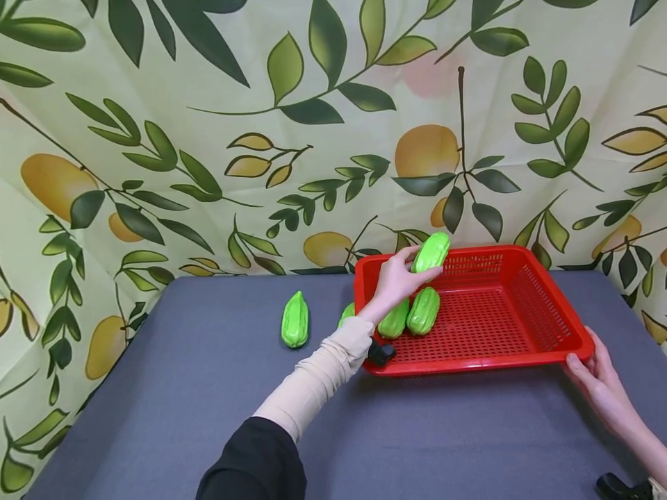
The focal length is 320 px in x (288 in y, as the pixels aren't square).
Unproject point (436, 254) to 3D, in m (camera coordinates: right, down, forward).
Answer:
(0.171, 0.008, 0.521)

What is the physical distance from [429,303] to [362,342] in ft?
0.821

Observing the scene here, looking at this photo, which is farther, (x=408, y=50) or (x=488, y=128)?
(x=488, y=128)

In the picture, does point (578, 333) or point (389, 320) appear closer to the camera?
point (578, 333)

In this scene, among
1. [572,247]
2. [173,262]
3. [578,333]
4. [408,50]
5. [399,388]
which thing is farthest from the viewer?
[173,262]

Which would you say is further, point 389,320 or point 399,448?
point 389,320

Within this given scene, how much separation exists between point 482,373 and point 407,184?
37.9 cm

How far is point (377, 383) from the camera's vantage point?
0.551 meters

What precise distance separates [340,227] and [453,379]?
1.221 ft

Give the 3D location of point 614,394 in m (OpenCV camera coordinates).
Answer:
(0.356, 0.204, 0.372)

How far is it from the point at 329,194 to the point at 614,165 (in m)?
0.476

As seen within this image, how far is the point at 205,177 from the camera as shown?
56.9 centimetres

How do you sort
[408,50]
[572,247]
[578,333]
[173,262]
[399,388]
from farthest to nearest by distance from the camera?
[173,262], [572,247], [399,388], [578,333], [408,50]

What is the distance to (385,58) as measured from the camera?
40.7 cm

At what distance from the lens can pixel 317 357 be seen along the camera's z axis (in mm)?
393

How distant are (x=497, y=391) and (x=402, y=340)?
18.1 cm

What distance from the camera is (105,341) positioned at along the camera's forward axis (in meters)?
0.587

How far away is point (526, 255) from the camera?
1.919 feet

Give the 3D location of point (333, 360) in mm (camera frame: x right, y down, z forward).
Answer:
(1, 148, 392)

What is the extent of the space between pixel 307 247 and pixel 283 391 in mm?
391

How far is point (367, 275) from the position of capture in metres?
0.606

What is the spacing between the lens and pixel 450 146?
47.7cm

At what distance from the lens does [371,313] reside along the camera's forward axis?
0.432m
